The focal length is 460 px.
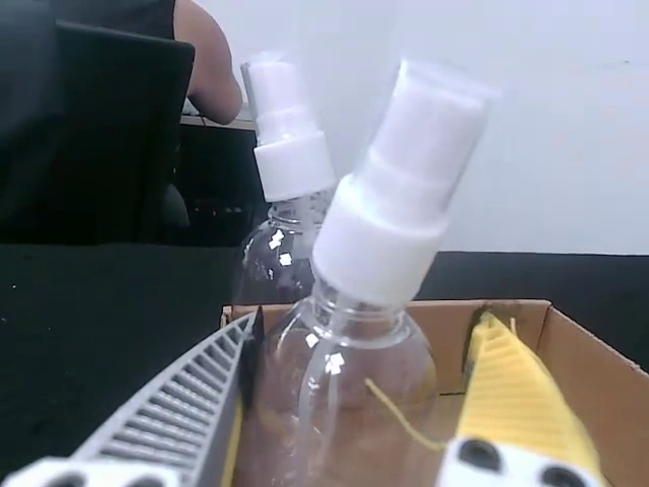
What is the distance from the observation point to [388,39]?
1212 mm

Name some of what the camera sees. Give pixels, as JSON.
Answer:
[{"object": "cardboard box", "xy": [584, 340]}]

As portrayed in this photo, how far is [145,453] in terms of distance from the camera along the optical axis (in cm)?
8.0

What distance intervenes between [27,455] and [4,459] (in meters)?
0.011

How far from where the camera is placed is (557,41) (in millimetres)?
885

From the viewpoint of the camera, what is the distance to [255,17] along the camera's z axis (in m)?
1.264

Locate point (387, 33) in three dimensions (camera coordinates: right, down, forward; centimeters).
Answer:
(16.9, -56.0, 120.9)

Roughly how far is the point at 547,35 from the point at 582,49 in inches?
3.10

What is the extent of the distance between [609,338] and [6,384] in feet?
1.461

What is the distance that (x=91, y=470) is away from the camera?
0.070 m

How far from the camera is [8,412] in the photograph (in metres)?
0.267

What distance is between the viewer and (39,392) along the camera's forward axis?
29.0 cm

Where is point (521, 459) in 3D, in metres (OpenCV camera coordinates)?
(0.032, 0.034, 0.075)

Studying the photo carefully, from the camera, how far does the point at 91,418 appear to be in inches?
10.42
